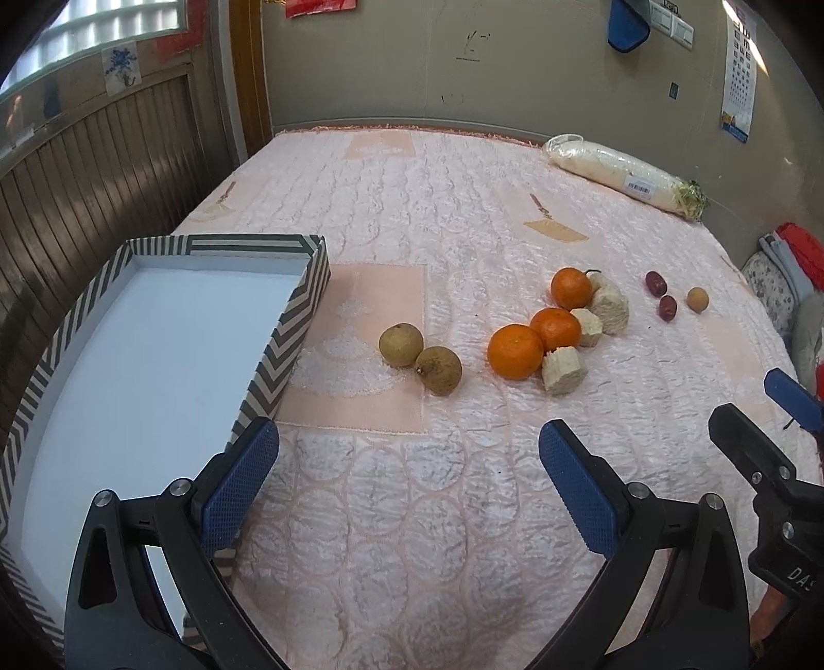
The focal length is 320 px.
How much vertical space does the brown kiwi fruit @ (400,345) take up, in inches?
0.8
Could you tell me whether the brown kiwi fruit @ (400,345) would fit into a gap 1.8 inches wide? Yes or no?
yes
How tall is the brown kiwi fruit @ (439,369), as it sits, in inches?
0.8
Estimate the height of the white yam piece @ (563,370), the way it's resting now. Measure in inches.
1.0
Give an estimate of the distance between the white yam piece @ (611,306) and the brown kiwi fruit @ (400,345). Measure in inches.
6.1
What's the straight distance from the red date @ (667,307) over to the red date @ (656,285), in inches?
1.3
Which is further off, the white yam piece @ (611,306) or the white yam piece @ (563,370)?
white yam piece @ (611,306)
